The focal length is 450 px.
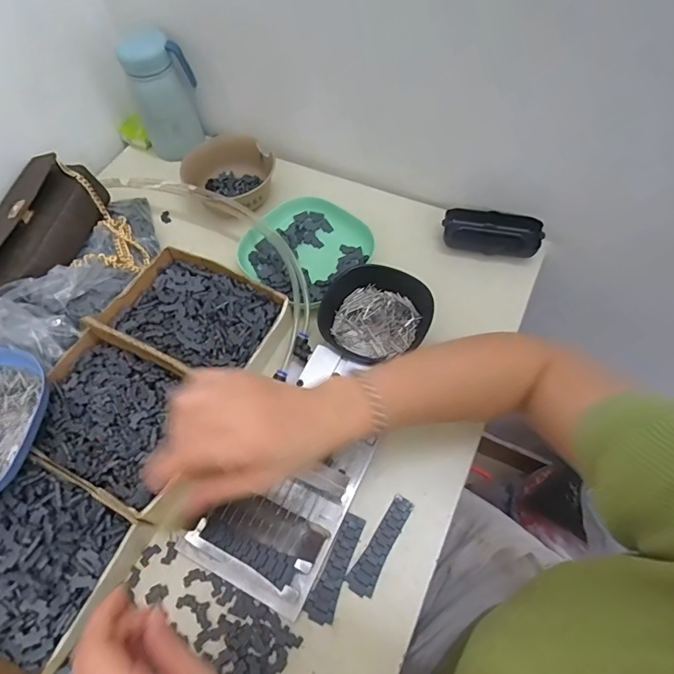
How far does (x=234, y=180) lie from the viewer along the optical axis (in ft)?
1.971

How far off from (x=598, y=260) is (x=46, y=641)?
591mm

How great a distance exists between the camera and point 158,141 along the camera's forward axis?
618 mm

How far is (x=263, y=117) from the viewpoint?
2.012ft

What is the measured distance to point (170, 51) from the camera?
53.8 cm

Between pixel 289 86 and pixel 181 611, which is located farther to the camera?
pixel 289 86

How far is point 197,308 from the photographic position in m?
0.479

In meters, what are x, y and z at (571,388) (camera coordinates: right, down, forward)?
(0.184, 0.040, 0.355)

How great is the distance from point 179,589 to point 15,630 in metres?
0.115

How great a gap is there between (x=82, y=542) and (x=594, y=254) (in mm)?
549

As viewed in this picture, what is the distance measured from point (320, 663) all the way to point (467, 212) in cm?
47.4

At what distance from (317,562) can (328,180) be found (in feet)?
1.568

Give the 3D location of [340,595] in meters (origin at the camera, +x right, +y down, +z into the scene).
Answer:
(0.003, 0.212, 0.372)

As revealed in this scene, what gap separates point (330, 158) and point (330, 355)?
0.998 ft

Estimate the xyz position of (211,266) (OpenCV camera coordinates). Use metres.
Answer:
(-0.138, -0.078, 0.500)

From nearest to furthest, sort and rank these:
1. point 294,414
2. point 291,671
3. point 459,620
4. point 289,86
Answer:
point 294,414 < point 291,671 < point 459,620 < point 289,86

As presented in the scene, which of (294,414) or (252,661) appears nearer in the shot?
(294,414)

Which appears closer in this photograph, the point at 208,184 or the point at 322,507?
the point at 322,507

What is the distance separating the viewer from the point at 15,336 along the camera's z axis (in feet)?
1.467

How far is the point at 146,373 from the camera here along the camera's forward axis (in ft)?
1.424

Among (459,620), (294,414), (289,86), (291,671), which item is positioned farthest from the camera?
(289,86)

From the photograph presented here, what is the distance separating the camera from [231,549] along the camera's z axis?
0.377 metres

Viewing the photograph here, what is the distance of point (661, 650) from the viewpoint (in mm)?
228
